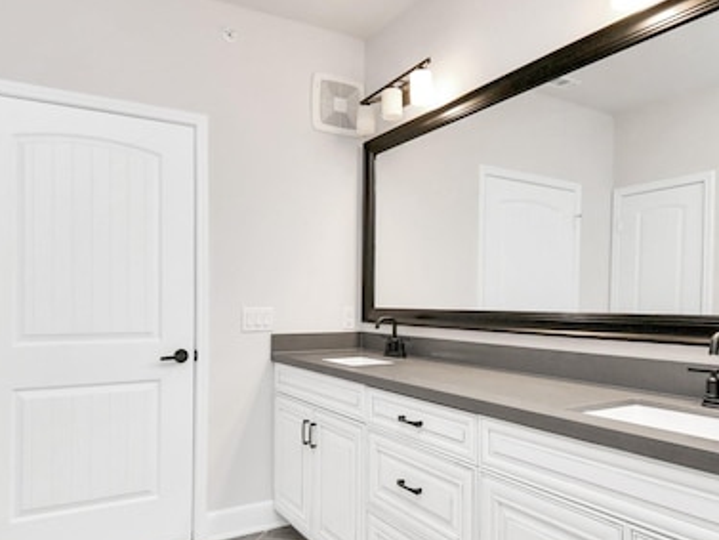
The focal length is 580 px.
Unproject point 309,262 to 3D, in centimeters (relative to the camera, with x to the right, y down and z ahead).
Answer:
(-27, -4, 312)

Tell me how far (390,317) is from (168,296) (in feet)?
3.60

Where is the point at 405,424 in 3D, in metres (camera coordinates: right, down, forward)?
(0.15, 0.53, 1.94)

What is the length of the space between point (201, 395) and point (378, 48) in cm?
208

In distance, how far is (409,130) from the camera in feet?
9.62

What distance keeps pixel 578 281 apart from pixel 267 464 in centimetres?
183

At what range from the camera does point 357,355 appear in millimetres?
2949

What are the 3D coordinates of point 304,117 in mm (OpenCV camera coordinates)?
(-298, -813, 3127)

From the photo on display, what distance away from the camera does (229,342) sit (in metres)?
2.87

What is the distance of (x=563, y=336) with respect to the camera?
2109 mm

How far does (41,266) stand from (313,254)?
51.4 inches

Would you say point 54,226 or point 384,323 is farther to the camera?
point 384,323

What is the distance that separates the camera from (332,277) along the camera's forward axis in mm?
3181

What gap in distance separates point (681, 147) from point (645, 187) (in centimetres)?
15

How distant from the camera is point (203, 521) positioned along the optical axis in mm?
2757

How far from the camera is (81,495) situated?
2.51m

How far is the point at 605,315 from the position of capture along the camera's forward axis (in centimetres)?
197

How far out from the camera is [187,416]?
276 centimetres

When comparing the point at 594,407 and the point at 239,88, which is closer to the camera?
the point at 594,407

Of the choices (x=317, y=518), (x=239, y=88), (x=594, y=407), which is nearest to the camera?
(x=594, y=407)

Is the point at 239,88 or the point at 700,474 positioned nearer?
the point at 700,474

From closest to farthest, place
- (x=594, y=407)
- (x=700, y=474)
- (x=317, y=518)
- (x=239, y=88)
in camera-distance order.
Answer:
1. (x=700, y=474)
2. (x=594, y=407)
3. (x=317, y=518)
4. (x=239, y=88)

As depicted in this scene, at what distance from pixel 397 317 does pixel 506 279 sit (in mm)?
731
